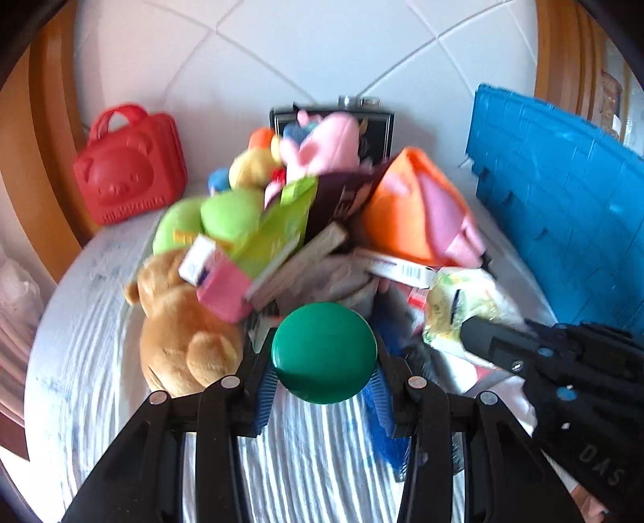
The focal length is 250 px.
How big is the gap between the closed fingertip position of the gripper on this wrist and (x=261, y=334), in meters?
0.098

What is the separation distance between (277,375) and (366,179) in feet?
0.630

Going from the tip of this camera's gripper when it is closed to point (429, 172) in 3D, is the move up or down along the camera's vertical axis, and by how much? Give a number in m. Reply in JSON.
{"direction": "up", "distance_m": 0.123}

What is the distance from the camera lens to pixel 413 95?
562 millimetres

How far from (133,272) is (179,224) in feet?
0.562

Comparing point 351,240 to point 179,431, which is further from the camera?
point 351,240

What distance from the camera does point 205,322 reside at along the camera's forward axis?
0.184 meters

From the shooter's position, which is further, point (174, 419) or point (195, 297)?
point (195, 297)

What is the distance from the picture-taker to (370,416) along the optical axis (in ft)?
0.708

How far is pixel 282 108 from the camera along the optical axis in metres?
0.470

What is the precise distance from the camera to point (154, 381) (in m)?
0.170

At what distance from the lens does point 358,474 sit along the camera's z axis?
17.2cm

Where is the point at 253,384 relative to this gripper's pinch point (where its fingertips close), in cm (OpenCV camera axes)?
(-2.4, 0.5, -5.2)

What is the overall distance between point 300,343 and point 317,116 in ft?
1.699

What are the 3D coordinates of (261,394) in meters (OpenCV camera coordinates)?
(-0.021, 0.042, 0.077)

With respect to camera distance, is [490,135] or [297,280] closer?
[297,280]

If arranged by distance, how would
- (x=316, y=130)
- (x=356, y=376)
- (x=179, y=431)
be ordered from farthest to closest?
(x=316, y=130) > (x=356, y=376) > (x=179, y=431)

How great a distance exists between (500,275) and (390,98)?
22.05 inches

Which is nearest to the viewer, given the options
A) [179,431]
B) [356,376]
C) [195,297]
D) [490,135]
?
[179,431]

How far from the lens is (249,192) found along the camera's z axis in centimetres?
33.2

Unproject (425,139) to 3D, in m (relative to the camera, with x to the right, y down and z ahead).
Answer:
(0.336, -0.426, 0.667)

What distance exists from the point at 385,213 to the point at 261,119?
0.526m

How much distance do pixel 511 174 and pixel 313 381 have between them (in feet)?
1.517

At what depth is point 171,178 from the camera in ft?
1.582

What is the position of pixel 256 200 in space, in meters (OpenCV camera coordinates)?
(-0.090, -0.099, 0.327)

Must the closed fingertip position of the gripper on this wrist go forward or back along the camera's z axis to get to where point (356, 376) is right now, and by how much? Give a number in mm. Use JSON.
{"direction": "back", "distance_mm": 40}

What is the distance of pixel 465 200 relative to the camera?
530 millimetres
